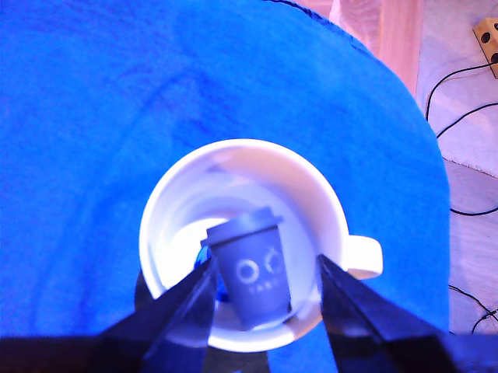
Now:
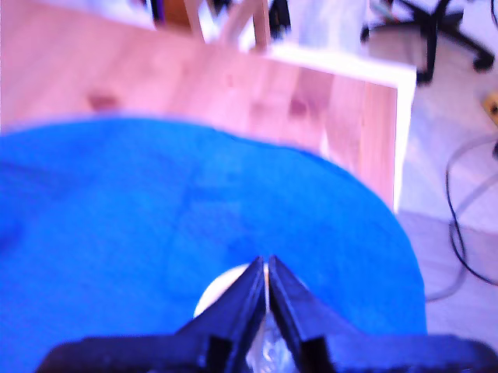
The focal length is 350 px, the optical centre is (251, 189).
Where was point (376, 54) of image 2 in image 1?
out of view
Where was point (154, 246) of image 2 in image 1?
[90, 117]
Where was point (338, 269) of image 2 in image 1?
[348, 165]
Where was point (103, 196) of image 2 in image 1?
[12, 39]
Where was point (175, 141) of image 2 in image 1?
out of view
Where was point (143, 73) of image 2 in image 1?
out of view
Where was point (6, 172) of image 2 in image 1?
out of view
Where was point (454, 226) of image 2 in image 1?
hidden
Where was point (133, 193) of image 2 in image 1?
[58, 38]
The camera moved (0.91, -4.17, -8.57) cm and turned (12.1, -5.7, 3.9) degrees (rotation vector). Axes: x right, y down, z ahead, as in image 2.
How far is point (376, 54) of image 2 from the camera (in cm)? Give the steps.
Same point in image 1: out of view, so can't triangulate
Depth: about 163.6 cm
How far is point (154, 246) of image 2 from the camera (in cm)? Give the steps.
Same point in image 1: (90, 117)
Lens distortion: small
Corrected for the turn = (90, 117) rotated by (-12.1, 5.7, -3.9) degrees = (131, 203)
Parallax in y = 203 - 246 = -43 px
Pixels from centre = 203 - 189 = 14 px
Depth = (focal length * move down - pixels from centre * move ahead) / parallax = (350 * (-4.17) - 14 * (-8.57)) / (-43) = (-1459.5 - (-119.98)) / (-43) = -1339.52 / (-43) = 31.2 cm
